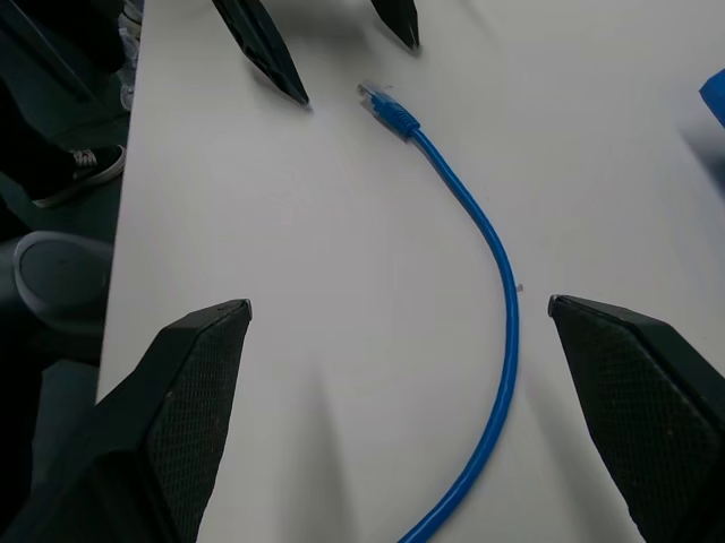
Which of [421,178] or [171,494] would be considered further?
[421,178]

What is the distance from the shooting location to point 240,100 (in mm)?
247

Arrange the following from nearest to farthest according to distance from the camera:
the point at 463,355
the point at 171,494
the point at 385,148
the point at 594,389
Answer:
the point at 171,494, the point at 594,389, the point at 463,355, the point at 385,148

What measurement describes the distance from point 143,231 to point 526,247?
0.571 ft

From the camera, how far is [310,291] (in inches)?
7.40

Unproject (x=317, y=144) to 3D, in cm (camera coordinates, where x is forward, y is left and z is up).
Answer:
(22.9, 2.0, 6.6)

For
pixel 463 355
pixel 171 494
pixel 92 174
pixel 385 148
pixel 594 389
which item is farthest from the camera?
pixel 92 174

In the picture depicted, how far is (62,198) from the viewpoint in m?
1.045

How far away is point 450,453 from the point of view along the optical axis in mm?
155

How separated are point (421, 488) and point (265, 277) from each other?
102 millimetres

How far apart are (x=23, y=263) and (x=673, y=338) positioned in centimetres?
38.2

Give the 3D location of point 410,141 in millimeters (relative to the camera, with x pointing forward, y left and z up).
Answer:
(227, -27, 67)

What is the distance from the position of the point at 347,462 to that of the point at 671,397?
115mm

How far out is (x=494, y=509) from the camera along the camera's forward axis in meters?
0.144

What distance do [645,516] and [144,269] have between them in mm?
194

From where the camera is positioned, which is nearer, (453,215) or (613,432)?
(613,432)

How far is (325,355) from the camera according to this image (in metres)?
0.175

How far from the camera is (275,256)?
0.197m

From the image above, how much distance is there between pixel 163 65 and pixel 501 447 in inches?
10.66

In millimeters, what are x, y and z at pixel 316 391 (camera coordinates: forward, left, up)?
(168, 15, -45)

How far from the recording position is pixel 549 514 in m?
0.143

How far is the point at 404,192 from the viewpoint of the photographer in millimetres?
211

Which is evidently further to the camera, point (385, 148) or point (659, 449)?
point (385, 148)
